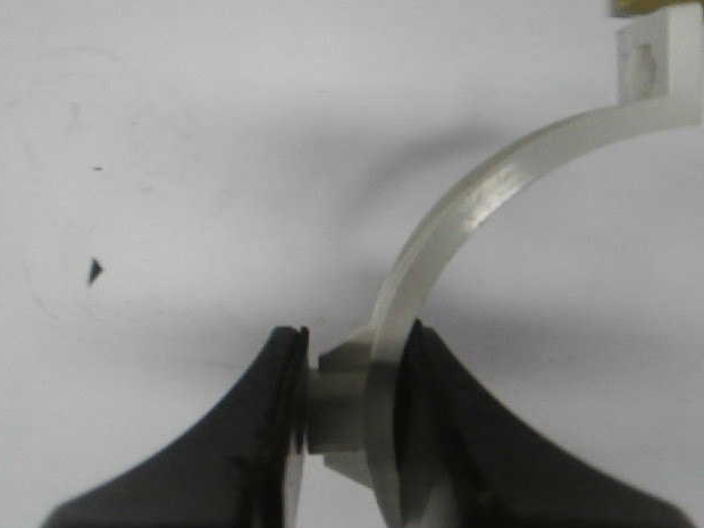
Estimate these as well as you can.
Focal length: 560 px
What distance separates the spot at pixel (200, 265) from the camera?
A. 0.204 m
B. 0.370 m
A

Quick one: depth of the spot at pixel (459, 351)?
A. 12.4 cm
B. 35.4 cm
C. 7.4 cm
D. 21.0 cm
D

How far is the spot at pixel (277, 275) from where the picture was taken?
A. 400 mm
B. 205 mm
B

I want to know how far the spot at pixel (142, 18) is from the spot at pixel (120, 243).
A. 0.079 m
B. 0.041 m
A

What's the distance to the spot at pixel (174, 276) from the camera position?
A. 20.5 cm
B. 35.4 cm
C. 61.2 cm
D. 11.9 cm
A

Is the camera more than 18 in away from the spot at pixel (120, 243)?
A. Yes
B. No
B

